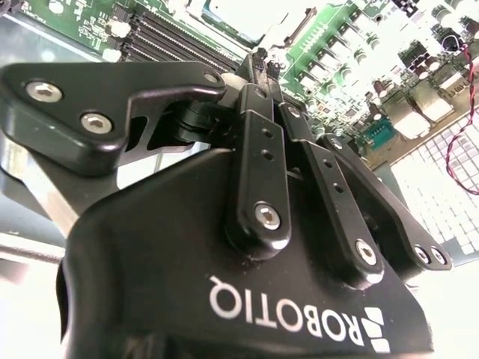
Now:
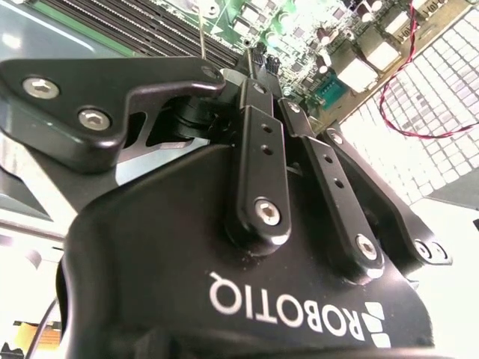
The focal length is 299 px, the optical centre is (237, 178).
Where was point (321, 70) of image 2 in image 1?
[375, 117]
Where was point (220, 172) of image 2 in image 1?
on the gripper
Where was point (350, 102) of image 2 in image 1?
[401, 146]
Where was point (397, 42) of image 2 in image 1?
[448, 95]
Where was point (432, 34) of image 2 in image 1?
out of view
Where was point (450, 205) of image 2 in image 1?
out of view
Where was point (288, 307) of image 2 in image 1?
on the gripper
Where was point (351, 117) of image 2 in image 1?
[402, 161]
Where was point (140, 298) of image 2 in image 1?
on the gripper
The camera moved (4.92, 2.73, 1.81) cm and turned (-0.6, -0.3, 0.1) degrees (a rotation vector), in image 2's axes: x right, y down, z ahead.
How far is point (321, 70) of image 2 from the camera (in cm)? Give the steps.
Match in image 1: (375, 117)
Lens distortion: small
With the camera's turn undone = (375, 117) rotated by (0.6, 0.3, -0.1) degrees = (377, 113)
Disparity in x = 377 - 321 = 56 px
Pixels from centre = 377 - 237 = 140 px
Depth = (focal length * move right - pixels from centre * move ahead) / disparity = (299 * 4.92 - 140 * 1.81) / 56 = (1471.08 - 253.4) / 56 = 1217.68 / 56 = 21.7 cm
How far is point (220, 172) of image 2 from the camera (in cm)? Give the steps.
Match in image 1: it moves with the camera, so can't triangulate
Depth by eye: about 8.8 cm
